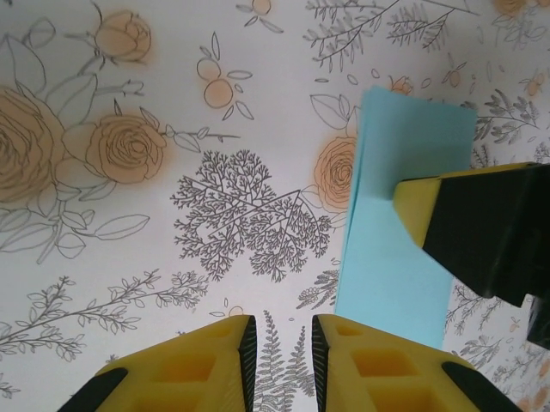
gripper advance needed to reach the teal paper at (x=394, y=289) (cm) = 10.1
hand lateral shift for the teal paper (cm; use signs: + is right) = 7.3
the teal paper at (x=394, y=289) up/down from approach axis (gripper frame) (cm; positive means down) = 7.1
